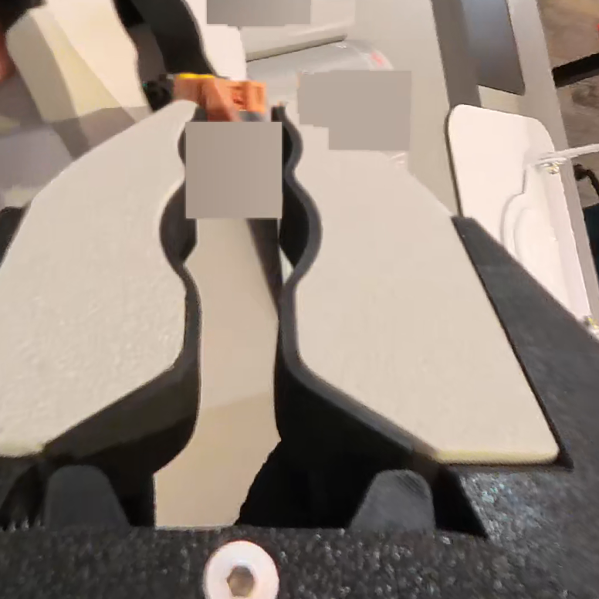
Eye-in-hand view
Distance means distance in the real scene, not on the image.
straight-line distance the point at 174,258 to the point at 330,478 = 4.0 cm
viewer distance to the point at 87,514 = 6.2 cm
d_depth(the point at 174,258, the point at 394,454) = 2.8 cm
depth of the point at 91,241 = 8.7 cm
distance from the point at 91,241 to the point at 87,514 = 3.8 cm
